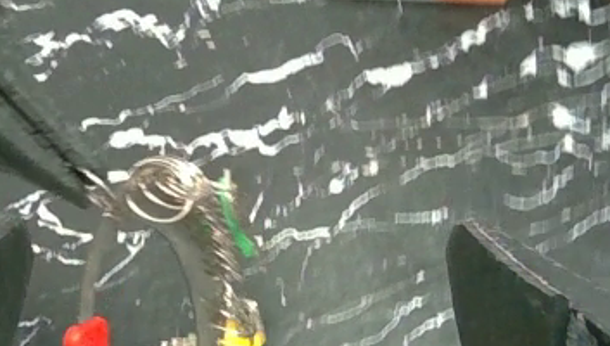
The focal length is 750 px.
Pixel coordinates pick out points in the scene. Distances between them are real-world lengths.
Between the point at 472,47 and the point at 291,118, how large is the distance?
0.119 meters

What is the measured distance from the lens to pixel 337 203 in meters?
0.402

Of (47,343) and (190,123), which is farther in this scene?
(190,123)

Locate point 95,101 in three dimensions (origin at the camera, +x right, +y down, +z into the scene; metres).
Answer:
(-0.132, -0.045, 0.466)

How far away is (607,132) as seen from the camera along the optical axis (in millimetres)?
410

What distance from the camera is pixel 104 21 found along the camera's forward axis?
0.508 m

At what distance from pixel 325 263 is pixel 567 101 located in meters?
0.167

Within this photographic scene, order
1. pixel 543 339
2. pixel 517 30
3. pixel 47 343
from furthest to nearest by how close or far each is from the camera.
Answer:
pixel 517 30 > pixel 47 343 > pixel 543 339

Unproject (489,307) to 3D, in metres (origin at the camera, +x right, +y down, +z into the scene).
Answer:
(0.030, 0.022, 0.123)

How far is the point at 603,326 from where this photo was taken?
89 mm

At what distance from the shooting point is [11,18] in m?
0.521

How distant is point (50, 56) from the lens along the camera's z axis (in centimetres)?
49.4

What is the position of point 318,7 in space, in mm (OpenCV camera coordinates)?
(9, -109, 491)

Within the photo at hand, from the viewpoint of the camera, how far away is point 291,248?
39.0cm

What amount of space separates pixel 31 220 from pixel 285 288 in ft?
0.502

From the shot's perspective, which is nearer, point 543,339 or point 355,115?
point 543,339

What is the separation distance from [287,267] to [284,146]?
0.078 meters

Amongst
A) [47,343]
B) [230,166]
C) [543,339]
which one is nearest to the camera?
[543,339]

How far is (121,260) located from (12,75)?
20.3cm

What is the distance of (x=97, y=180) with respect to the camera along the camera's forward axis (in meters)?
0.222

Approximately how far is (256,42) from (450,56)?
12.2cm

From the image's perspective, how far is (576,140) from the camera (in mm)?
409

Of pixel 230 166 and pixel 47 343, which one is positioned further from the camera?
pixel 230 166
